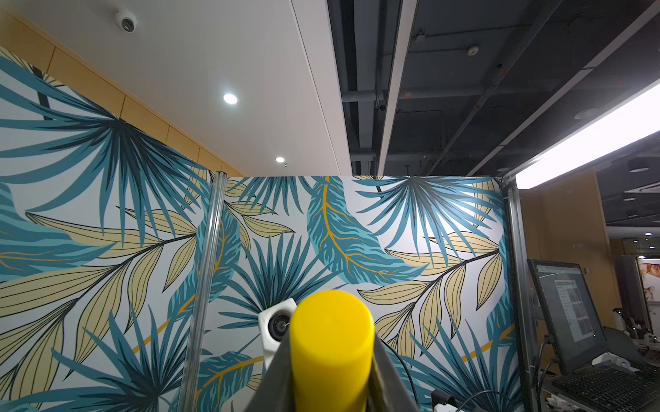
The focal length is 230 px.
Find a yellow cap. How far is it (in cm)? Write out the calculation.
Location: (331, 328)
Edges: (290, 351), (372, 351)
Apparent size = 372 - 290 = 82 px
True size ≈ 2.3 cm
Distance = focal length * true size / apparent size = 230 * 2.3 / 82 = 6.5 cm
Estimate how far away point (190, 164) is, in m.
0.78
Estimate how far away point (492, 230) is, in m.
0.74
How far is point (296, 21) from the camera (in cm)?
154.0
